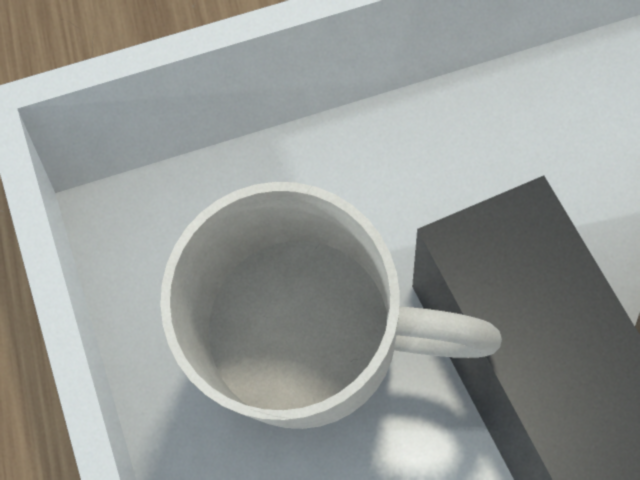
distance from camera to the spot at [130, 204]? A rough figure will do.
58 cm
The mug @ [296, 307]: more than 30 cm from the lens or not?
yes
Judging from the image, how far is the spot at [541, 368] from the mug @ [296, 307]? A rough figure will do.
10 cm
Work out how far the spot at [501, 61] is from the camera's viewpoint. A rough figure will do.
61 cm
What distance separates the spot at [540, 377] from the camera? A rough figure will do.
48 cm
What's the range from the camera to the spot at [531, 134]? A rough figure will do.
59 cm
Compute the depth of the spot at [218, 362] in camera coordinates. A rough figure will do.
52 cm
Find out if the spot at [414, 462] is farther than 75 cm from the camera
no
